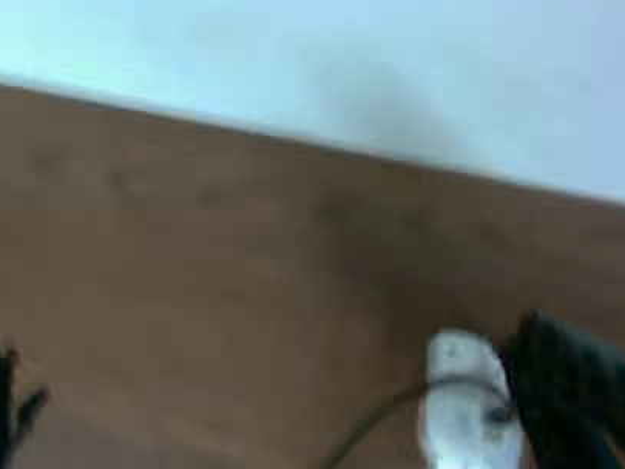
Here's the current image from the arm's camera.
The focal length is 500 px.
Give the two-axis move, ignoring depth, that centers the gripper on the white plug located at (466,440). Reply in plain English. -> 16.6 centimeters right and 25.0 centimeters down to line up with the white plug located at (466,440).
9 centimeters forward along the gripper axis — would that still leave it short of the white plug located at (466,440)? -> Yes
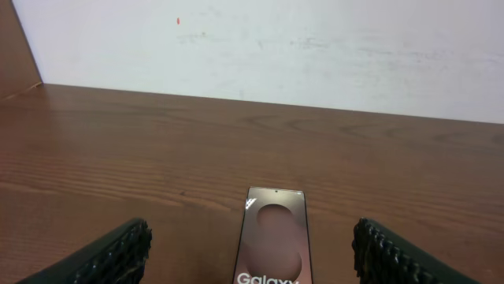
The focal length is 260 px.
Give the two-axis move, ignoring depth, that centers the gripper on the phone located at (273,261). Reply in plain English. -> 2.0 centimeters right and 14.7 centimeters down to line up with the phone located at (273,261).
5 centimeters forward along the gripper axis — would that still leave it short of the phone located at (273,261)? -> Yes
